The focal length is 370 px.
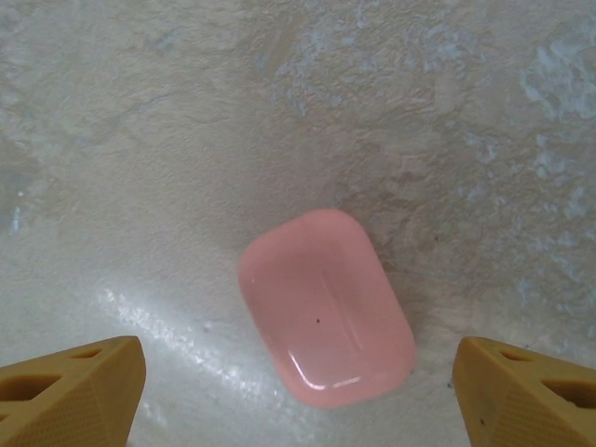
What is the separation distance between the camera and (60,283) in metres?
0.153

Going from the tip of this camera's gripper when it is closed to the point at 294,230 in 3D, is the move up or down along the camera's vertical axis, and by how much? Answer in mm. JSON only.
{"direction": "up", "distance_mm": 31}

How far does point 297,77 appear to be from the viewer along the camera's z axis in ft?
0.407

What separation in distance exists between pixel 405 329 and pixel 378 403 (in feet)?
0.123

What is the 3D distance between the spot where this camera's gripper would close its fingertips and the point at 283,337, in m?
0.017

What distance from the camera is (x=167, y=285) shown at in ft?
0.464

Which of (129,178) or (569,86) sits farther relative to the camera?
(129,178)

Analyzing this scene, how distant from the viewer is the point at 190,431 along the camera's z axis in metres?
0.144

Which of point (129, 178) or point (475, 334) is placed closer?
point (475, 334)

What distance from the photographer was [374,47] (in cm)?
11.8

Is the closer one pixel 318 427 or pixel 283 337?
pixel 283 337

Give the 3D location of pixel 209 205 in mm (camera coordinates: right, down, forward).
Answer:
(-32, -6, 135)

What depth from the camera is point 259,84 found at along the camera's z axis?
0.417 feet

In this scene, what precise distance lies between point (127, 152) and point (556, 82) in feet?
0.480

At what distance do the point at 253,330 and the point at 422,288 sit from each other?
2.42 inches

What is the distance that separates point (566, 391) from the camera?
0.235 feet

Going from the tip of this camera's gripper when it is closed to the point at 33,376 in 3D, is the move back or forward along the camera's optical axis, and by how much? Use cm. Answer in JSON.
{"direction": "back", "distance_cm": 2.2}

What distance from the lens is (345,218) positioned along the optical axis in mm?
111

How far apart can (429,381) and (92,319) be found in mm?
132

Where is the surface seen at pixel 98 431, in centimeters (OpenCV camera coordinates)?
(-4.1, 4.4, 7.6)

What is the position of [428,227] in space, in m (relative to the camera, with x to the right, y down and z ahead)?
(0.043, 0.002, 0.119)

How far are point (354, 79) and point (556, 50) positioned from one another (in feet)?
0.193

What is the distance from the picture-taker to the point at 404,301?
0.401 ft

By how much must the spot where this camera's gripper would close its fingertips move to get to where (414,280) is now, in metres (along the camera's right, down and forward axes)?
(0.039, -0.014, 0.027)

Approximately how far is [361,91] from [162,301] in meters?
0.106
